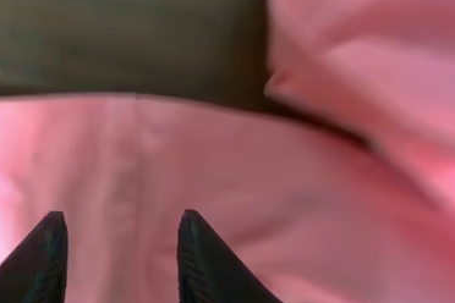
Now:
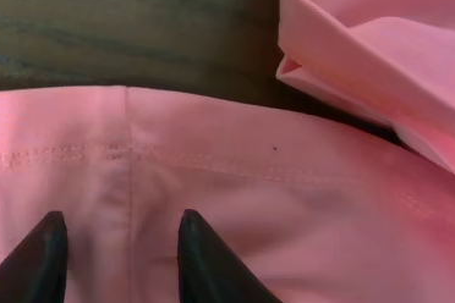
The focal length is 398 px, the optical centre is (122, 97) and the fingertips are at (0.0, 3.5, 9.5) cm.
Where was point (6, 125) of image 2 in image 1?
[30, 129]
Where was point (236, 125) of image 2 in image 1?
[233, 132]
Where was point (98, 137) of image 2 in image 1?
[110, 140]
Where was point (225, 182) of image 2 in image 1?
[221, 182]
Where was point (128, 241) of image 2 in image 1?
[135, 233]
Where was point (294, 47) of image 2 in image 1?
[283, 66]
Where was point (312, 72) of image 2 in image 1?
[300, 88]
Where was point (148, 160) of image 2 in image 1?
[154, 162]
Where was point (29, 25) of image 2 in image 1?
[49, 38]
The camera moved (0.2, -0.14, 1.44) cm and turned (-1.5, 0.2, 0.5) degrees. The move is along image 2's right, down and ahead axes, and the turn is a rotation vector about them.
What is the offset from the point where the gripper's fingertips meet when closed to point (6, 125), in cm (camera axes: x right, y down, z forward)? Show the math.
In image 1: (30, 129)
Lens distortion: small
With the camera's turn undone = (30, 129) rotated by (1.5, -0.2, -0.5) degrees = (29, 119)
Shift in x = 29 - 6 = 23 px
Pixels from centre = 29 - 122 = -93 px
Depth = (focal length × move right - pixels from centre × move ahead) / shift = (398 × 0.2 - (-93) × 1.44) / 23 = (79.6 - (-133.92)) / 23 = 213.52 / 23 = 9.3 cm
Right of the camera = (x - centre x) × depth / focal length = (6 - 122) × 9.3 / 398 = -2.7 cm
Down from the camera = (y - centre y) × depth / focal length = (125 - 97) × 9.3 / 398 = 0.7 cm
From the fingertips = (right, down, depth) - fingertips = (-2.7, 0.7, 9.3) - (0.0, 3.5, 9.5) = (-2.7, -2.8, -0.2) cm
Between the fingers? no
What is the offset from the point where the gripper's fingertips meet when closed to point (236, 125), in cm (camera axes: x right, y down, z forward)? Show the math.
In image 1: (233, 132)
Lens distortion: small
With the camera's turn undone = (233, 132) rotated by (1.5, -0.2, -0.5) degrees = (232, 121)
Shift in x = 232 - 236 = -4 px, too small to triangulate
Estimated depth ≈ 10.7 cm
Right of the camera = (x - centre x) × depth / focal length = (236 - 122) × 10.7 / 398 = 3.1 cm
Down from the camera = (y - centre y) × depth / focal length = (125 - 97) × 10.7 / 398 = 0.8 cm
From the fingertips = (right, down, depth) - fingertips = (3.1, 0.8, 10.7) - (0.0, 3.5, 9.5) = (3.1, -2.7, 1.2) cm
Between the fingers? no
